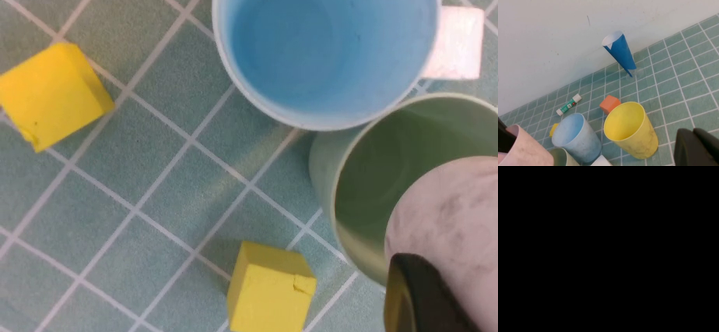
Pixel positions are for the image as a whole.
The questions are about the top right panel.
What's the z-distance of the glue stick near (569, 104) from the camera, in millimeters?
517 millimeters
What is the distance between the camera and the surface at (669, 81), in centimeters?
41.4 centimeters
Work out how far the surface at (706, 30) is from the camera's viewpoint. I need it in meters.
0.457 meters
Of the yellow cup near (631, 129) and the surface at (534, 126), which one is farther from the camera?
The surface at (534, 126)
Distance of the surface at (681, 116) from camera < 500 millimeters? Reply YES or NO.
YES
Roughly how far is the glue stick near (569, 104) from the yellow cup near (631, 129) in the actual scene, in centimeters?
21.2 centimeters
